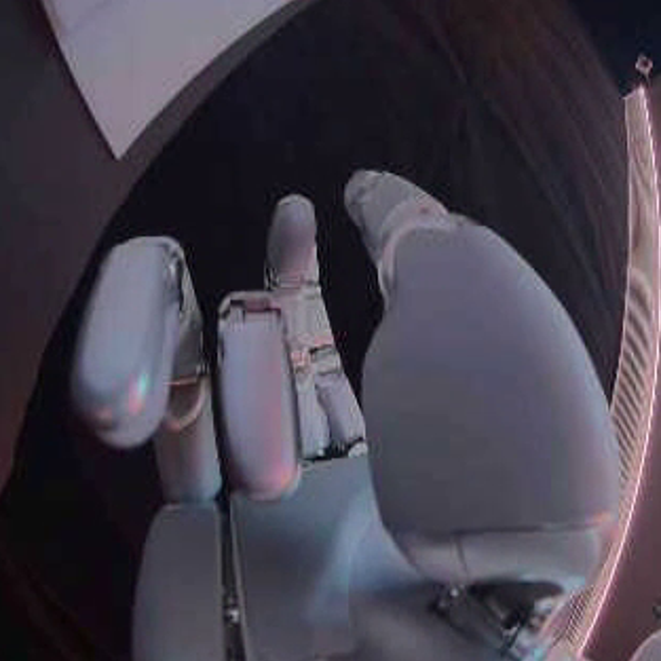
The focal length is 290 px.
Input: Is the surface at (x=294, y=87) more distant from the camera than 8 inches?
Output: yes
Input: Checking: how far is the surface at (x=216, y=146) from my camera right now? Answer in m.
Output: Approximately 0.258 metres.
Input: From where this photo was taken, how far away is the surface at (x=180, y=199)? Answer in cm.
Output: Its depth is about 25.1 centimetres.
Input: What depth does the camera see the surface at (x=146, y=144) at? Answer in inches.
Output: 8.0 inches or so.
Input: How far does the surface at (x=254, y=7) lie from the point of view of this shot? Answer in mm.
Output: 186 millimetres, roughly.
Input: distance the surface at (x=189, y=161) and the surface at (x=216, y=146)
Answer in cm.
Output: Around 3.1 centimetres.
